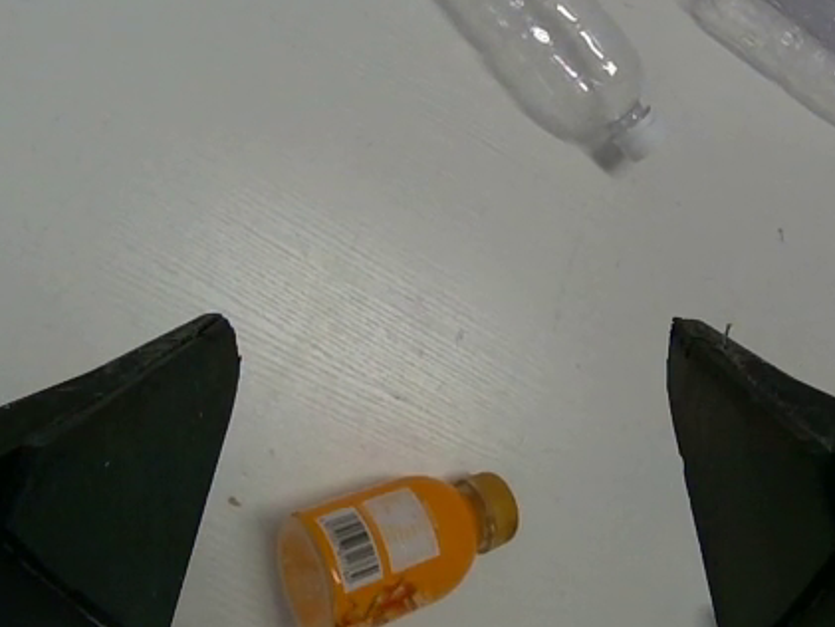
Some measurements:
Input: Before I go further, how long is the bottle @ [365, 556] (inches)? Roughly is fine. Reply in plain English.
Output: around 5 inches
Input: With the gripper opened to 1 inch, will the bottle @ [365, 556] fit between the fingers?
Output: No.
